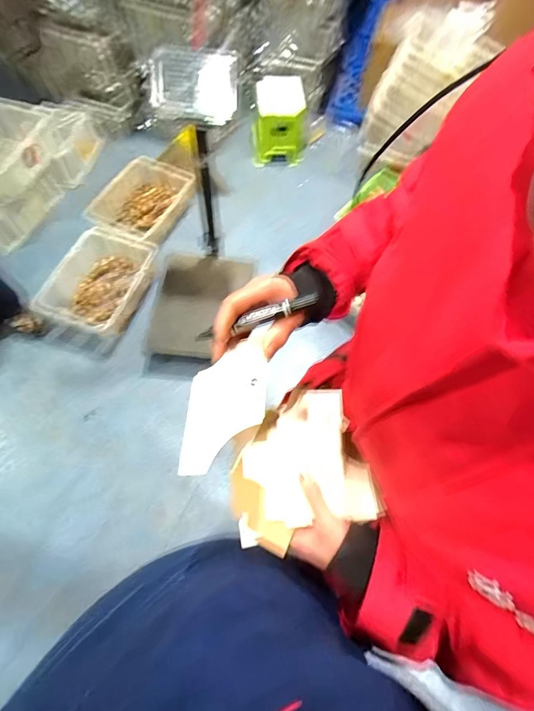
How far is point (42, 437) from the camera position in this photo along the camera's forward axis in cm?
133.8

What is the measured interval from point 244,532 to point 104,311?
1431 millimetres

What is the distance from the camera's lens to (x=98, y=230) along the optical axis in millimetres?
1546

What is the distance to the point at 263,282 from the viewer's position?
35.3cm

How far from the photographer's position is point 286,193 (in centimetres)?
182.7

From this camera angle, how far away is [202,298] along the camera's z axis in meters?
1.439

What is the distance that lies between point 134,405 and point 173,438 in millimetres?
226

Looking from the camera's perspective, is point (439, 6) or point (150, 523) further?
point (439, 6)

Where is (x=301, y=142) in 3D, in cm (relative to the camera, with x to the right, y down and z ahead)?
(20.7, -126.4, 196.1)

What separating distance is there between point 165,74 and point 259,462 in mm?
1115

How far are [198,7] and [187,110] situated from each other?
90.6 cm

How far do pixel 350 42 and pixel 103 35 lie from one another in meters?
1.376

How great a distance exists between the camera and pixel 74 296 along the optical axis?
1546 mm

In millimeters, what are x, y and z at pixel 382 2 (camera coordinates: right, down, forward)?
(681, -2077, 1944)

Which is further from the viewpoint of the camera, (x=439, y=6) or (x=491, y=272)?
(x=439, y=6)

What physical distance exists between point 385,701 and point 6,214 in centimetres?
203.8

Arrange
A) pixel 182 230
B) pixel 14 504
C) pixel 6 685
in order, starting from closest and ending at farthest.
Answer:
pixel 6 685, pixel 14 504, pixel 182 230

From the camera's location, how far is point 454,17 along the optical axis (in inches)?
63.47

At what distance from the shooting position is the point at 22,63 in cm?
190.7

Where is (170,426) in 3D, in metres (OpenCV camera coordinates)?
(-0.395, 0.290, 1.355)

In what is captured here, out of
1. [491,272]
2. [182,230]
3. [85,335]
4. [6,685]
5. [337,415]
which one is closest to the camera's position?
[491,272]

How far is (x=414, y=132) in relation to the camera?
165.3 cm

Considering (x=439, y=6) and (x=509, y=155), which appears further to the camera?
(x=439, y=6)
